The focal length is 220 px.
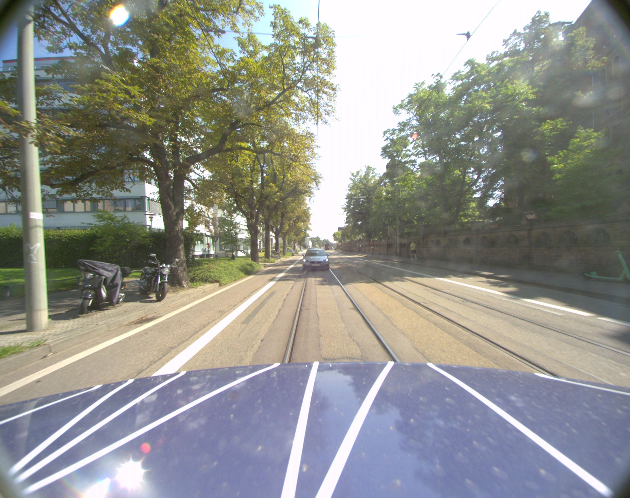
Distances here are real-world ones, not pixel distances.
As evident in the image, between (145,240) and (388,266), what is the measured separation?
17936mm

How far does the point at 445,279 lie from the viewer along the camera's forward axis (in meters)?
10.6

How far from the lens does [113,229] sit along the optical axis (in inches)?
532

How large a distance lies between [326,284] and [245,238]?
4448 centimetres

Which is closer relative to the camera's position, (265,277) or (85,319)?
(85,319)

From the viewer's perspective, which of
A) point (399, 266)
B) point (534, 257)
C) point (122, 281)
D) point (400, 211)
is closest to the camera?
point (122, 281)

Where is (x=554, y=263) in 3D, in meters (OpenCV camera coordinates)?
(10.50, 0.51, 9.75)

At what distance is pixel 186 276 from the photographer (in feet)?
29.2

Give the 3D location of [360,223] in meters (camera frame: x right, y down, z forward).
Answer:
(11.56, -7.31, 57.64)

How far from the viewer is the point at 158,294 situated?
6716mm

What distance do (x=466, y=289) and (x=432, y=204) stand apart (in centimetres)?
1245

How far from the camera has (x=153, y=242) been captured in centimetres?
1741

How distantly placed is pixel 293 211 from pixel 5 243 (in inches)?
1047

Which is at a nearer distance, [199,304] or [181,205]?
[199,304]

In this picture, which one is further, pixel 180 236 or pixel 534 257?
pixel 534 257

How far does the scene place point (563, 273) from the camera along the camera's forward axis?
369 inches

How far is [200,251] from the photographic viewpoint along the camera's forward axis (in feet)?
111

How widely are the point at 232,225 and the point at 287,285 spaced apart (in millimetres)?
22466

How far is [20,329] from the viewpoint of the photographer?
4934 millimetres

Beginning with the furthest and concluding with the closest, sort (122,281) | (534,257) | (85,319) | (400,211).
(400,211)
(534,257)
(122,281)
(85,319)

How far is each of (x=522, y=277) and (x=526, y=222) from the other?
10.4ft

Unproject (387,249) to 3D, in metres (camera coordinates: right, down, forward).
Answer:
(10.25, -0.31, 32.02)

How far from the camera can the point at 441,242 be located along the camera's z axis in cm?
1815
